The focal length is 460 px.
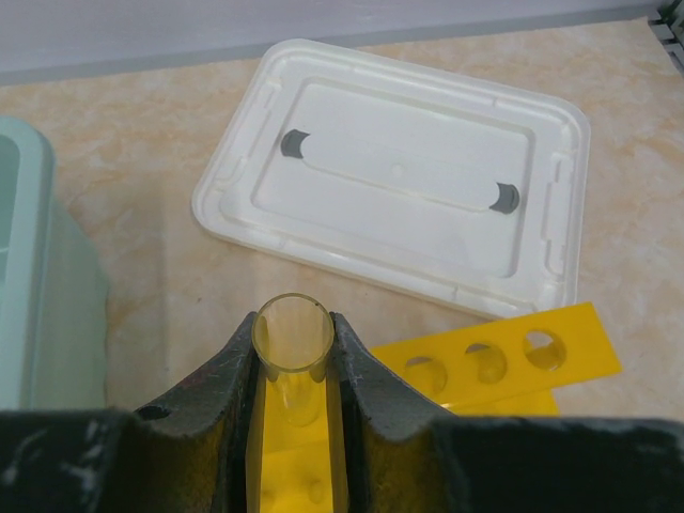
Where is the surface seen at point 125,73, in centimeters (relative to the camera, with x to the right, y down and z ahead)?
(-20.9, -17.7, 43.1)

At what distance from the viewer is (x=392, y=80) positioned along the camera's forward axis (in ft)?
1.404

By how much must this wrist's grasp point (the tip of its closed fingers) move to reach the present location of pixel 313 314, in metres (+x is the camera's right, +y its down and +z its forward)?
(0.006, -0.005, -0.019)

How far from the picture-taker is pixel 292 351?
132mm

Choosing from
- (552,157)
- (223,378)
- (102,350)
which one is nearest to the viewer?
(223,378)

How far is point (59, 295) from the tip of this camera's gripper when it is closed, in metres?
0.156

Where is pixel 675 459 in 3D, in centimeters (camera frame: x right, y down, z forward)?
(2.3, 1.4, 3.4)

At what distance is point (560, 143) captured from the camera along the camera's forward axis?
40.3cm

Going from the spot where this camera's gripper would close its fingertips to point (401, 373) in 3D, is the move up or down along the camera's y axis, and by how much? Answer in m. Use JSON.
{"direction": "down", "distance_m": 0.037}

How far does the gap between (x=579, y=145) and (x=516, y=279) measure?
13.8 cm

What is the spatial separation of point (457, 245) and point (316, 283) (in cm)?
11.4

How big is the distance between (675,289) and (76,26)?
0.558 metres

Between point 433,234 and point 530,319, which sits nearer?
point 530,319

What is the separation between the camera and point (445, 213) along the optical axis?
1.240ft

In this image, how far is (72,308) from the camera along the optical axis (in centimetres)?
24.8

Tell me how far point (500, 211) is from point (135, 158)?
0.310m

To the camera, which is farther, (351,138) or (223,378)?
(351,138)

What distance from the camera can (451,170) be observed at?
39.6 centimetres

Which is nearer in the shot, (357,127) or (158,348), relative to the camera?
(158,348)

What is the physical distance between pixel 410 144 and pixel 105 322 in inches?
11.15

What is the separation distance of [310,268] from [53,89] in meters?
0.306

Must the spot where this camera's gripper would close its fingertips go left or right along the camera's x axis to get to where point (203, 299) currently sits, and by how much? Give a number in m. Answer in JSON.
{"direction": "left", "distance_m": 0.090}

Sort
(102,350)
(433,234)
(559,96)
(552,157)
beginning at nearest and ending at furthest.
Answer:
(102,350) < (433,234) < (552,157) < (559,96)

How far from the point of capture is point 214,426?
63 millimetres

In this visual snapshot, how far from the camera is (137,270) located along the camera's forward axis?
1.130 feet

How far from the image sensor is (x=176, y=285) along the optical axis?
0.341m

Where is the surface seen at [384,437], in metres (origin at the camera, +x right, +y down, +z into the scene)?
(0.005, 0.022, 0.057)
